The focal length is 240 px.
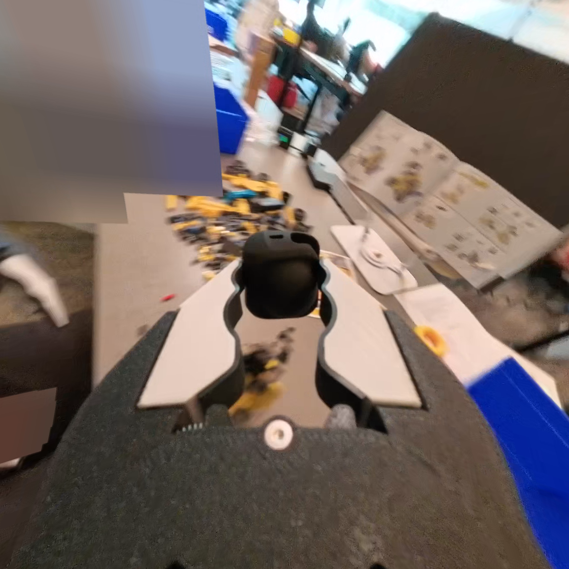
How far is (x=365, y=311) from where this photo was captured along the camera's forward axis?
0.307 ft

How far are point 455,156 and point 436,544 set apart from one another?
1.713 ft

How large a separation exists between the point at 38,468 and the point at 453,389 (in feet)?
1.333

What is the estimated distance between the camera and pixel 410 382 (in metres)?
0.068

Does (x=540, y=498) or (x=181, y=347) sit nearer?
(x=181, y=347)

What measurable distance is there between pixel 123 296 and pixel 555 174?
634 mm

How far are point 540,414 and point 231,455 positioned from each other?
52.4 cm

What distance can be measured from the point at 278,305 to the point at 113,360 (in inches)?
10.14

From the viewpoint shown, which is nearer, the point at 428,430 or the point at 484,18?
the point at 428,430

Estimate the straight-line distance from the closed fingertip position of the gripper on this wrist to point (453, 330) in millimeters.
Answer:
560

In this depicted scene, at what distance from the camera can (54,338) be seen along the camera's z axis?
33.1cm

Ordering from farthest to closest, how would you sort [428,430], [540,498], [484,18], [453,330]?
1. [484,18]
2. [453,330]
3. [540,498]
4. [428,430]

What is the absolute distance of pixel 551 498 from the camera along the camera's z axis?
1.166ft

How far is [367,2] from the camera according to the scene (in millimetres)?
4479

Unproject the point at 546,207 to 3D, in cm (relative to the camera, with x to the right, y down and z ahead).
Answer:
(38.3, -11.3, 34.9)

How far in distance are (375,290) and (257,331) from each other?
0.986 feet

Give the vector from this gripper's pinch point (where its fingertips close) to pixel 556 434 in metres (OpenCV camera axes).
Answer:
(0.394, 0.231, 0.193)

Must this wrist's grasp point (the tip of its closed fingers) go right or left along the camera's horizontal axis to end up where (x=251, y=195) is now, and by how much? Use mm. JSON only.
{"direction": "left", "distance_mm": 78}

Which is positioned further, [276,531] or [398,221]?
[398,221]

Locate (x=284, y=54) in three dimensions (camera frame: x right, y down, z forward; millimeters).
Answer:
(6, -3284, 3406)

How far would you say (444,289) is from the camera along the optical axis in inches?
25.10

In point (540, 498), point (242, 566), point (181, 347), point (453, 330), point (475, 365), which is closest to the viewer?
point (242, 566)

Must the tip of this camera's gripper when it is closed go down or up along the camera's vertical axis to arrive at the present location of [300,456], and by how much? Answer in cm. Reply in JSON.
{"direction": "down", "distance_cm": 5.0}

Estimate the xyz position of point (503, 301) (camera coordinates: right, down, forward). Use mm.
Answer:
(2208, 171, 2402)

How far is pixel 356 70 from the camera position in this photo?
9.483 ft

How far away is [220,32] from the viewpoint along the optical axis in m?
1.637

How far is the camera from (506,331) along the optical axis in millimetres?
2054
